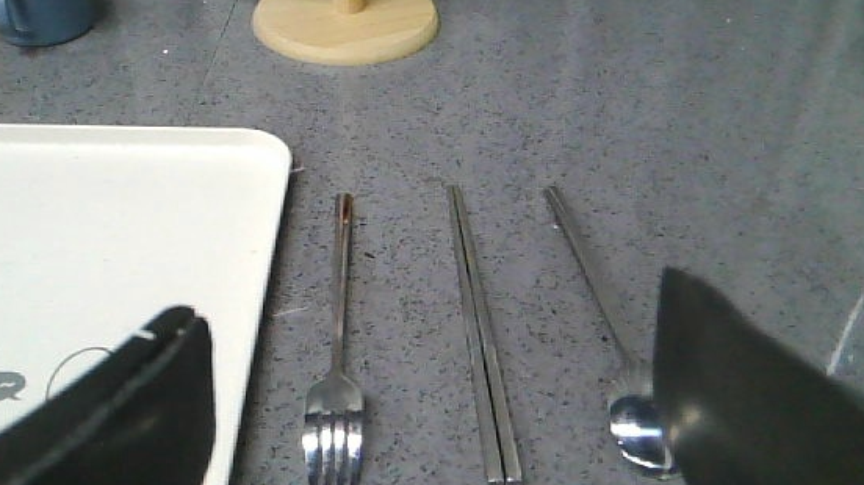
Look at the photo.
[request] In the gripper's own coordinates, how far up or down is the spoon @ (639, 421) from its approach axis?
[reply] down 153 mm
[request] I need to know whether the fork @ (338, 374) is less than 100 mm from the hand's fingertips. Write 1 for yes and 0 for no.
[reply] 0
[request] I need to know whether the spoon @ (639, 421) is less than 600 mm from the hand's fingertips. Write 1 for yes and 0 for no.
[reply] 1
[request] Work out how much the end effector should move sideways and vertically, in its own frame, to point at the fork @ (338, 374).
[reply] left 42 mm, down 144 mm
